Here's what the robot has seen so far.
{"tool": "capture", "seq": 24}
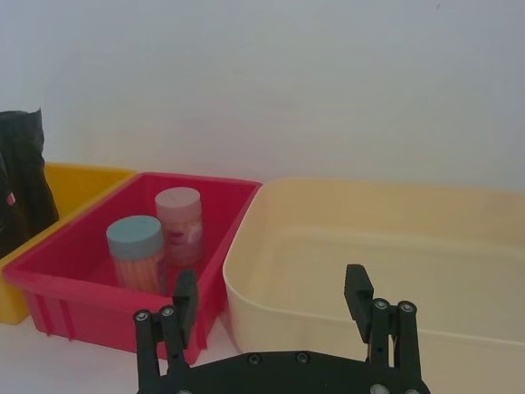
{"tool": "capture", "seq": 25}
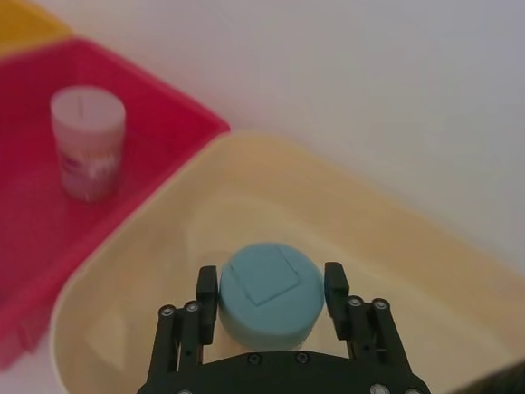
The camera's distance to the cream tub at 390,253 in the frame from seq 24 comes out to 43.5 centimeters.
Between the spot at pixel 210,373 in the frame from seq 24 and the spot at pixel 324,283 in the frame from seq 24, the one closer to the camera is the spot at pixel 210,373 in the frame from seq 24.
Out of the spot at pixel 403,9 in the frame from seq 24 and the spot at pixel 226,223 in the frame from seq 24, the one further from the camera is the spot at pixel 226,223 in the frame from seq 24.
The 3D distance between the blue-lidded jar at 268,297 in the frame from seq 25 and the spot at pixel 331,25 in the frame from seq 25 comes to 27.4 centimeters.
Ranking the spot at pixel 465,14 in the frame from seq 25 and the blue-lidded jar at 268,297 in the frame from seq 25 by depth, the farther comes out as the spot at pixel 465,14 in the frame from seq 25.
